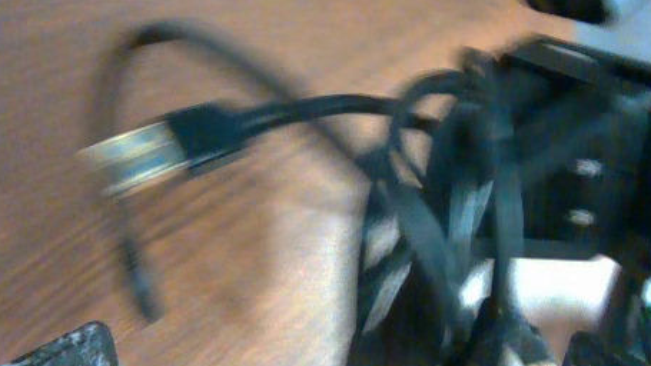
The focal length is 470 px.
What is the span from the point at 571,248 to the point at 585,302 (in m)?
0.33

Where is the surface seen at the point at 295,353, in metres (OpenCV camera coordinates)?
(-0.018, 0.103, 0.280)

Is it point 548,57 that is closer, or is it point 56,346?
point 56,346

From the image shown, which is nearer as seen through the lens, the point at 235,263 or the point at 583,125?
the point at 583,125

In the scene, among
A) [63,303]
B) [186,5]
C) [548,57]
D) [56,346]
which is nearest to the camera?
[56,346]

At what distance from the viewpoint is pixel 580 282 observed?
0.44 meters

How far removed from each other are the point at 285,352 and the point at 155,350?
0.07m

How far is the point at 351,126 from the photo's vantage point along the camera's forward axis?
360 millimetres

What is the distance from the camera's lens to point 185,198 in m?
0.28

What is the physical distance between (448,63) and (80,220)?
0.35 metres

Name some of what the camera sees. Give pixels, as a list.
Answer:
- silver-tipped plug [125,157]

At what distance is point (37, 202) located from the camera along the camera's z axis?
241 millimetres

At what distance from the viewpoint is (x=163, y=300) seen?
0.834 ft

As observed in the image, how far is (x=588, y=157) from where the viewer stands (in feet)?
0.48

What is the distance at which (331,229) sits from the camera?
0.32 m

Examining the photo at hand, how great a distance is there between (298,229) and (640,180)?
0.661 feet

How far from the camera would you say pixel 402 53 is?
0.42m

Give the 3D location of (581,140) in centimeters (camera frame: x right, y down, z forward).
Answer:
(8.1, -1.3, 14.3)
